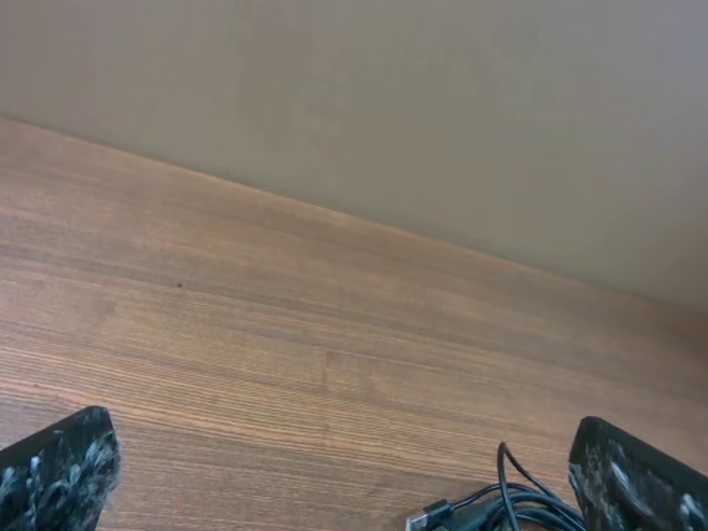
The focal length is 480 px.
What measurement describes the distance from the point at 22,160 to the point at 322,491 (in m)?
0.450

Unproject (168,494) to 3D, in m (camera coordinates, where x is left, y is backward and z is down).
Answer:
(0.097, -0.248, 0.120)

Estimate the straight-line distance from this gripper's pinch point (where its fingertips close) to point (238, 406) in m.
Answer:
0.238

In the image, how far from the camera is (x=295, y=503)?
268 mm

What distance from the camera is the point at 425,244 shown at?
0.643 m

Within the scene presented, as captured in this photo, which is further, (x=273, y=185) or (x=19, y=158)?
(x=273, y=185)

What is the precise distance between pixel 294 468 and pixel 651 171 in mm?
622

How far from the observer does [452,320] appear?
0.498m

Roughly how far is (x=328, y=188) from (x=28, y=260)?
0.360 metres

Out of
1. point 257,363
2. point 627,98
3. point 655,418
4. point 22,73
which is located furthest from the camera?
point 627,98

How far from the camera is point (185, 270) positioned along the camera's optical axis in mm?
417

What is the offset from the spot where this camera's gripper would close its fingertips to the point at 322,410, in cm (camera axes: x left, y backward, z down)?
(2.1, -23.9, 6.7)

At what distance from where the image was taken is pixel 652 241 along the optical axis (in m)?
0.709

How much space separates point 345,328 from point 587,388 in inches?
9.99

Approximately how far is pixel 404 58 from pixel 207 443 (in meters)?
0.463

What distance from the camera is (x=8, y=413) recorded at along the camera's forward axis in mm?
256

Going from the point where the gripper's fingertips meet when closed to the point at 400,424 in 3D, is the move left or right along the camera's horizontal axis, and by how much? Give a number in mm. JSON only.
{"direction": "right", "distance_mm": 35}

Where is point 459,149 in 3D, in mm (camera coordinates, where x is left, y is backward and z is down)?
(-135, -617, -149)

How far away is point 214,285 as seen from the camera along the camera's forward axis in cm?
41.4

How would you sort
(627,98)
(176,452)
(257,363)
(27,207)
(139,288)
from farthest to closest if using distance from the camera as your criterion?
(627,98) > (27,207) > (139,288) > (257,363) > (176,452)

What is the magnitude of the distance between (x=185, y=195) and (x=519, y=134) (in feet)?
1.369

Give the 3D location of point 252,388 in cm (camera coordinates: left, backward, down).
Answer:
(7.0, -32.9, 8.5)

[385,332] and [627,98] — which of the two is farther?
[627,98]

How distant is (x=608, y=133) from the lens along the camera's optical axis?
61.7 centimetres

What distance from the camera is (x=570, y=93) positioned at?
58.7 cm

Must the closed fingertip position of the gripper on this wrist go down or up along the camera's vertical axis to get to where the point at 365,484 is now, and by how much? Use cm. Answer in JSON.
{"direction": "down", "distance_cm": 10.2}

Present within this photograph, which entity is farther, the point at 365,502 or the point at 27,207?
the point at 27,207
